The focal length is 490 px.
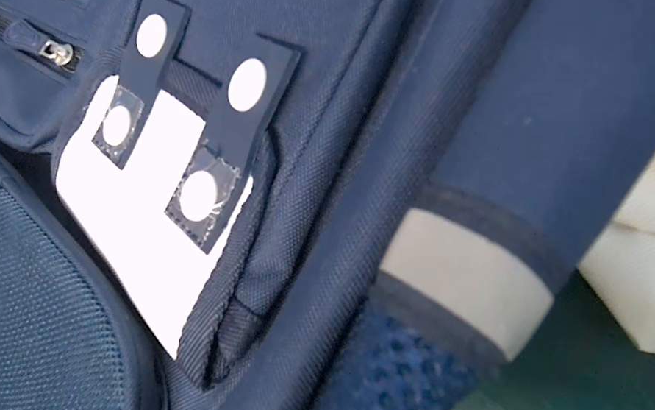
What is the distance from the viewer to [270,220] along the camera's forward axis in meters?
0.111

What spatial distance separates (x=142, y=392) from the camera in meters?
0.121

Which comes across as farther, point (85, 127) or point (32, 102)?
point (32, 102)

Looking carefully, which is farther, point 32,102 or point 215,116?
point 32,102

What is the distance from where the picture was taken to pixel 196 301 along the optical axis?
0.120 m

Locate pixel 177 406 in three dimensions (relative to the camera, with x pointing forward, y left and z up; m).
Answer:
(0.120, 0.039, -0.049)

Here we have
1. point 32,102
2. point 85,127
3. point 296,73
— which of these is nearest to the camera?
point 296,73

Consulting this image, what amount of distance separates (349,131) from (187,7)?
0.069 m

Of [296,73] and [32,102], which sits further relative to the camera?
[32,102]

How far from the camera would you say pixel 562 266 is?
79mm

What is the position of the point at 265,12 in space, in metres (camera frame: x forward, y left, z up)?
(0.127, 0.016, 0.044)

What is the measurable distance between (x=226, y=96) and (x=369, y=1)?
0.135 ft

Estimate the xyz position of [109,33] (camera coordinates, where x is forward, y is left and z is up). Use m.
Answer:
(0.167, 0.075, 0.054)

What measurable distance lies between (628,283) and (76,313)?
7.36 inches

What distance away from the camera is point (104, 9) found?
0.172 m

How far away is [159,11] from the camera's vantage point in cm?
15.0

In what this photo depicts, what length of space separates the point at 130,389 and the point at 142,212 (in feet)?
0.152

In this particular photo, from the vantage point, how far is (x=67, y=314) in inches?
5.50

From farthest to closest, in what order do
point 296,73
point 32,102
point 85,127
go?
point 32,102 > point 85,127 > point 296,73

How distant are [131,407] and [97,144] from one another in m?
0.081

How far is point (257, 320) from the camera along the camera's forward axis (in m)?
0.111

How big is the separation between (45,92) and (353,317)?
0.522 feet

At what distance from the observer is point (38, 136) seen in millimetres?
179
